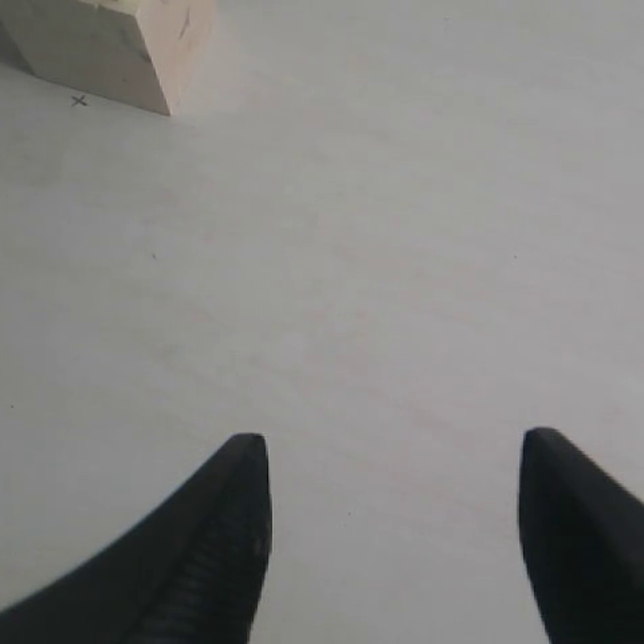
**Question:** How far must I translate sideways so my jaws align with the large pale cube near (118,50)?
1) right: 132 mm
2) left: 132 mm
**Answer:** 2) left: 132 mm

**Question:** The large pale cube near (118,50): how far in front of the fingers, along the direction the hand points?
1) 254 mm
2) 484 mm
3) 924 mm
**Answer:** 1) 254 mm

